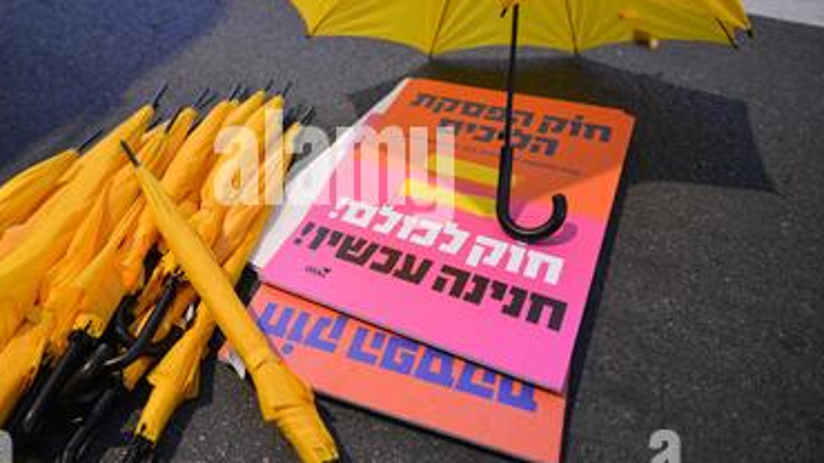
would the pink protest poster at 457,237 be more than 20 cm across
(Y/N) Y
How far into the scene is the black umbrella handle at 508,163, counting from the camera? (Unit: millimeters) Its depth is about 1655 mm.
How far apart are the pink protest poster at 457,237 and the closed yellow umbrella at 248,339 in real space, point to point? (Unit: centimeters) About 48 cm.
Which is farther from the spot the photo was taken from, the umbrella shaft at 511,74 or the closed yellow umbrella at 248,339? The umbrella shaft is deeper.
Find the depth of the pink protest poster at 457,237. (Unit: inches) Roughly 65 in from the viewpoint.
